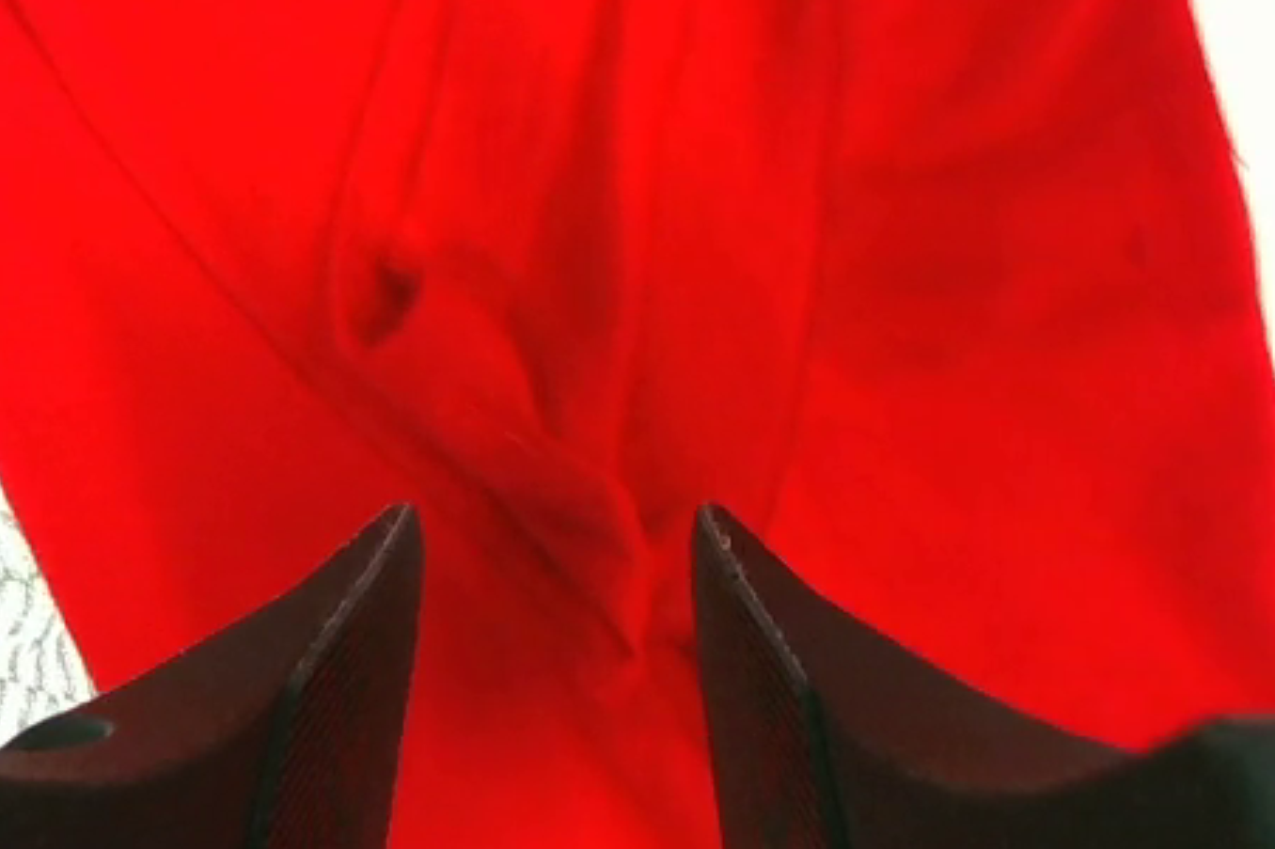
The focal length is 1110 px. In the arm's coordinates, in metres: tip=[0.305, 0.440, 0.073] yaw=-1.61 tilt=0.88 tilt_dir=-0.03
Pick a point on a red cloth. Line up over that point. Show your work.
Red cloth: at (545, 119)
Where the gripper would land: (556, 501)
Gap right in the picture: about -0.003 m
Gap up in the picture: about 0.065 m
Picture right, in the arm's axes = (cos(yaw), sin(yaw)) = (cos(-1.61), sin(-1.61)) = (-0.039, -0.999)
Picture up, in the arm's axes = (-sin(yaw), cos(yaw)) = (0.999, -0.039)
Move = gap right * picture right + gap up * picture up = -0.003 * (-0.039, -0.999) + 0.065 * (0.999, -0.039) = (0.065, 0.000) m
New position = tip + move = (0.305, 0.440) + (0.065, 0.000) = (0.370, 0.440) m
Length of the move = sqrt(0.065^2 + 0.000^2) = 0.065 m
Lined up before the move (within 0.02 m)? 0.065 >= 0.02, so no
